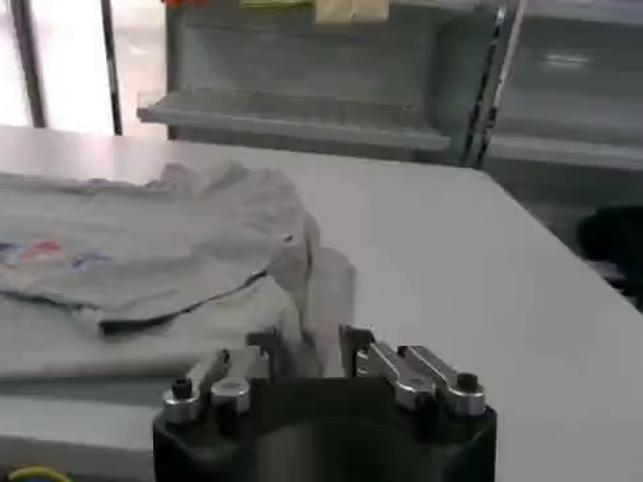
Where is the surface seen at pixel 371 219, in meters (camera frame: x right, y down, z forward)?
(0.058, -0.025, 0.516)

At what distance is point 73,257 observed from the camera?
14.14 inches

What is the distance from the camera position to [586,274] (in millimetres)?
445

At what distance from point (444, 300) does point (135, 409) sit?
25.4 cm

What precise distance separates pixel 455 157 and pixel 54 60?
165.3 centimetres

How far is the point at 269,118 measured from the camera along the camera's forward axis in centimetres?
126.3

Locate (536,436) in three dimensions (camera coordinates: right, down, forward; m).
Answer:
(0.123, 0.112, 0.251)

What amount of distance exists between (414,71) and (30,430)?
1.554 metres

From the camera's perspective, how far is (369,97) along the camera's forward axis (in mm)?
1567

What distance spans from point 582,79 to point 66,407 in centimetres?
177.6

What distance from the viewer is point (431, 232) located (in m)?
0.502

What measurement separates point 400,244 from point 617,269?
1.212 m

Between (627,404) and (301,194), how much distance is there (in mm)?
395

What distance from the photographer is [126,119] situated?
1795 mm

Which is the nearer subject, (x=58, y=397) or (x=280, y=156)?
(x=58, y=397)

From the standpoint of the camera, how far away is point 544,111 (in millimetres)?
1572

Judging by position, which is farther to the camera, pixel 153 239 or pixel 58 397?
pixel 153 239

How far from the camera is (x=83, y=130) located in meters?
1.863

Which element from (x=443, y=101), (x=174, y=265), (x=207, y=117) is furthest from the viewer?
(x=443, y=101)

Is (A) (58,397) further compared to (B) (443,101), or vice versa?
(B) (443,101)

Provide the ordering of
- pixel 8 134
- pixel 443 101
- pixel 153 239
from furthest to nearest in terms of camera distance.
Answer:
pixel 443 101 → pixel 8 134 → pixel 153 239

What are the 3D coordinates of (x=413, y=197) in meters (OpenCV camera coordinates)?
(0.125, -0.060, 0.604)

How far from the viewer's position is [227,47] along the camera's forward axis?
149.5 cm
